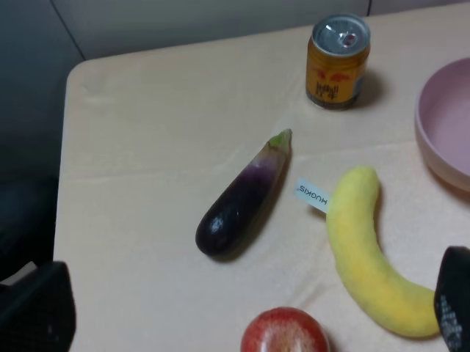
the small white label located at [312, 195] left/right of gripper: right
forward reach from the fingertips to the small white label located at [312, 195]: 27.2 cm
